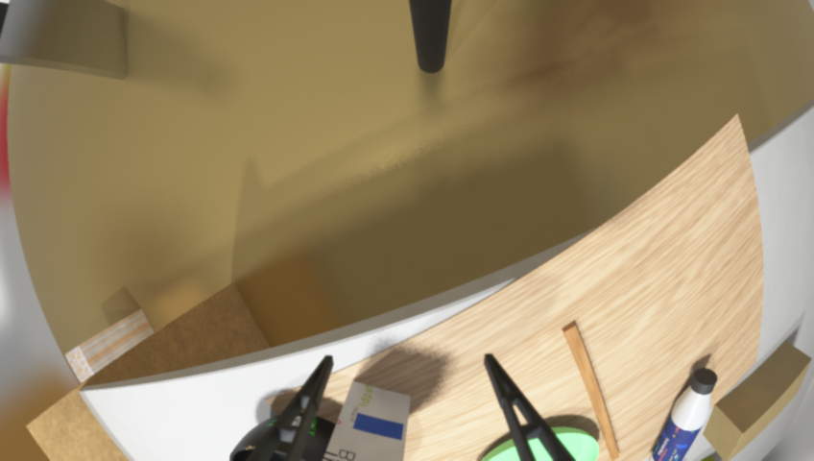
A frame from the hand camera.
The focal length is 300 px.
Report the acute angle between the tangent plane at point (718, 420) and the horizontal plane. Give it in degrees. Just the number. 90
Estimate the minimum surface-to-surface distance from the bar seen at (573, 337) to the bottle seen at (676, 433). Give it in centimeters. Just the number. 5
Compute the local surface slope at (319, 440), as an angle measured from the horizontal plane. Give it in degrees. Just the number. 80
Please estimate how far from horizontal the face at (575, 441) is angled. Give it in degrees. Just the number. 0
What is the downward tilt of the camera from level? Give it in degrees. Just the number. 78
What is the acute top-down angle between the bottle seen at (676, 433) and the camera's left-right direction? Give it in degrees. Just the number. 83
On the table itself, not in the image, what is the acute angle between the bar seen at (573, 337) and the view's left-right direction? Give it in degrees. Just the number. 58
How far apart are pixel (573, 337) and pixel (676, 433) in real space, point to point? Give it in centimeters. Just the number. 22
